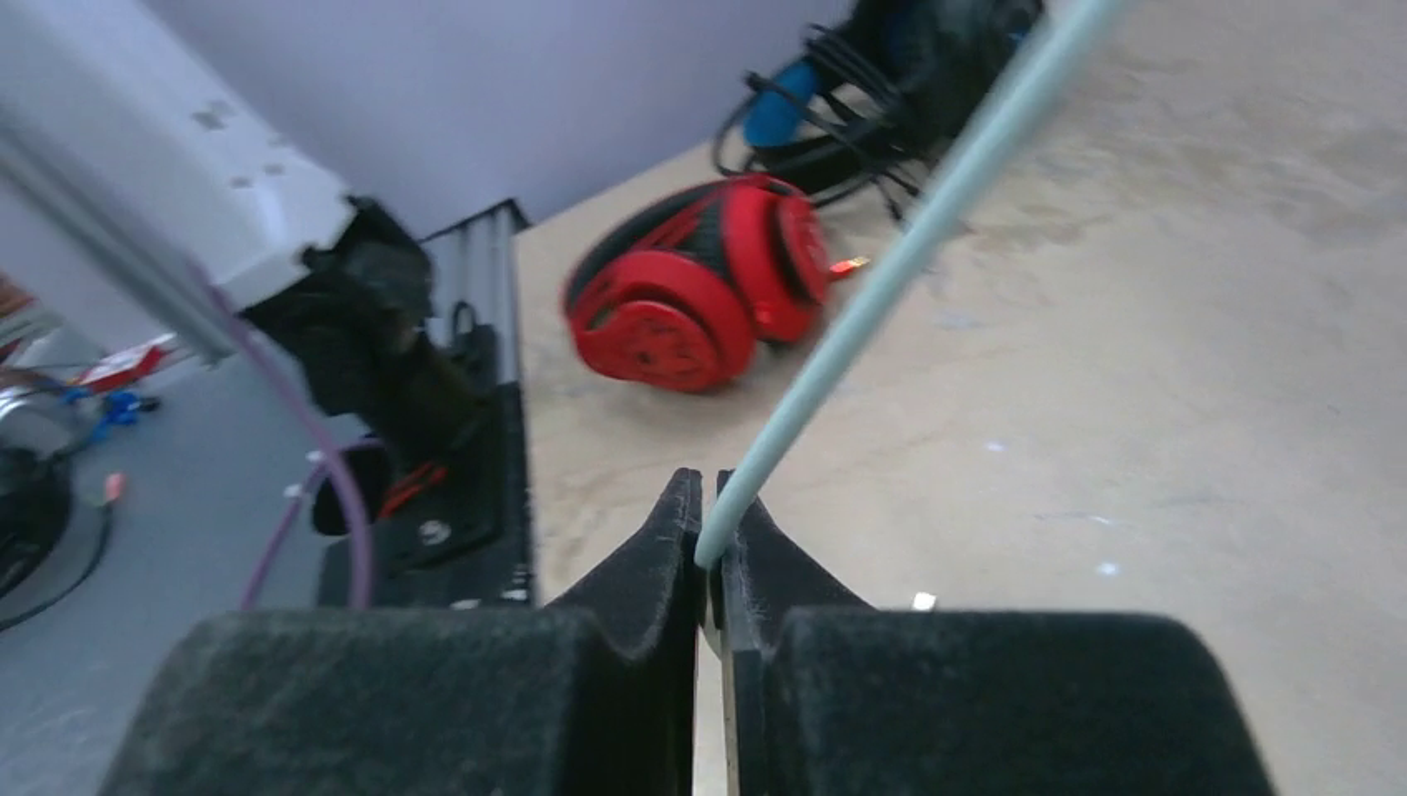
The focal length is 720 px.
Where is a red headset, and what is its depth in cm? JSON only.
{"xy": [701, 281], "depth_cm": 35.4}
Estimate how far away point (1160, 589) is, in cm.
25.8
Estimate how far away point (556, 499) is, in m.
0.399
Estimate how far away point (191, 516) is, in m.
0.505
